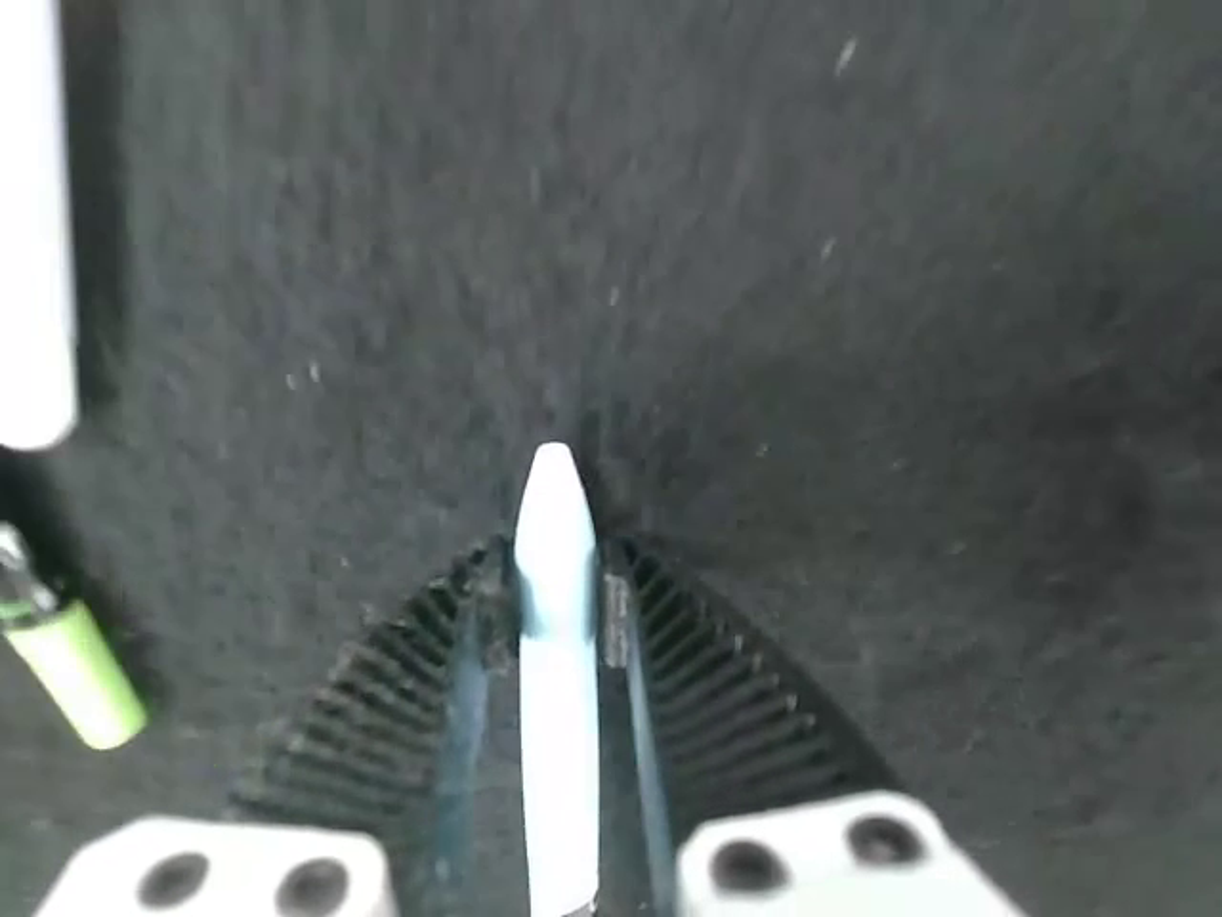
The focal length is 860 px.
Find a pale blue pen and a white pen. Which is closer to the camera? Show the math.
Pale blue pen: pixel (558, 648), depth ≈ 12.9 cm
White pen: pixel (31, 230), depth ≈ 10.6 cm
Comparison: 10.6 < 12.9
Closer to the camera: white pen
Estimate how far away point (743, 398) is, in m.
0.116
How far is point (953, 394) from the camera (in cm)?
11.4
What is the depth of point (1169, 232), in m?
0.101
